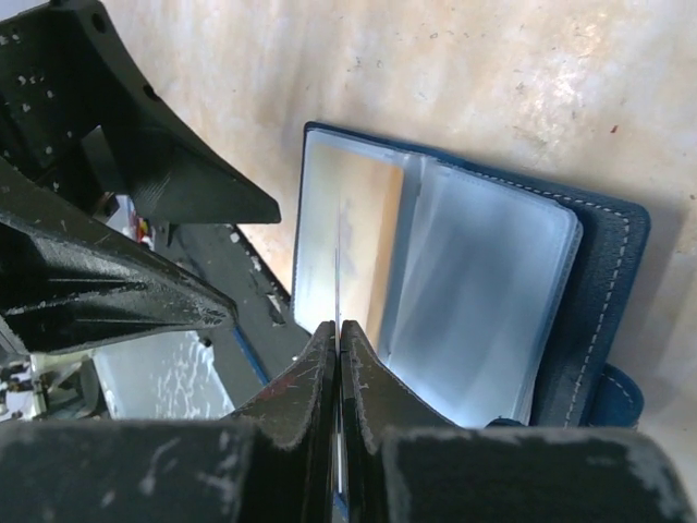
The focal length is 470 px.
Measured from the camera, pixel <638, 361> is 4.8 inches away.
The straight-line distance between pixel <607, 305> and pixel <82, 134> is 8.4 inches.
Pixel <638, 361> and pixel <286, 246> are 7.2 inches apart.
Pixel <553, 325> is at a depth of 4.8 inches.
